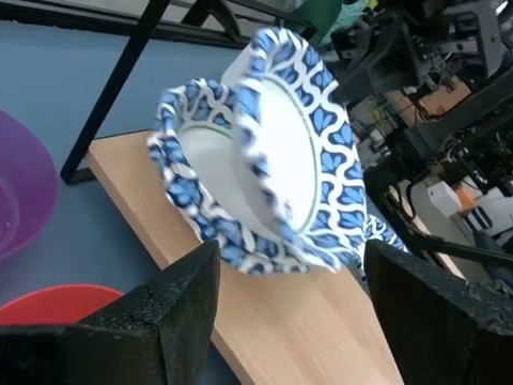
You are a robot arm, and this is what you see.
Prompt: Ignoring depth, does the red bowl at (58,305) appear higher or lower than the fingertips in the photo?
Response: In the photo, the red bowl at (58,305) appears lower than the fingertips.

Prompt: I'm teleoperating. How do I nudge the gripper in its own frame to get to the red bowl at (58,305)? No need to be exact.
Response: The gripper should go 13 cm to the left, 7 cm down and 7 cm forward.

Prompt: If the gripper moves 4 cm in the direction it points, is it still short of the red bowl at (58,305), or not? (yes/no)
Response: yes

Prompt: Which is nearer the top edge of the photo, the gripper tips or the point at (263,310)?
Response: The gripper tips are closer to the top edge than the point at (263,310).

